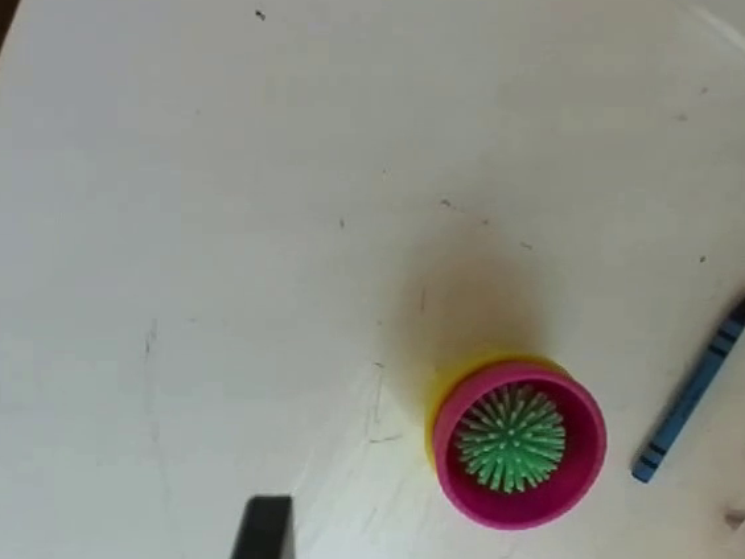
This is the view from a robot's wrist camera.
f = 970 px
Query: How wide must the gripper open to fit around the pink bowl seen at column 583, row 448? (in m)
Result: 0.061 m
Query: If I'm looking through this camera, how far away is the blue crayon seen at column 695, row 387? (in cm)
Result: The blue crayon seen at column 695, row 387 sits about 38.5 cm away.
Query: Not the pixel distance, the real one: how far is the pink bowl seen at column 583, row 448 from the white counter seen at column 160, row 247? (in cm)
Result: Somewhere around 16.3 cm.
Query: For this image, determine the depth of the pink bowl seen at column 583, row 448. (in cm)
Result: I'd estimate 33.6 cm.
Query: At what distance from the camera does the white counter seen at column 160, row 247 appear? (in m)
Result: The camera is 0.337 m from the white counter seen at column 160, row 247.
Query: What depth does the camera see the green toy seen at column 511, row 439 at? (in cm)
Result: Estimated at 33.4 cm.
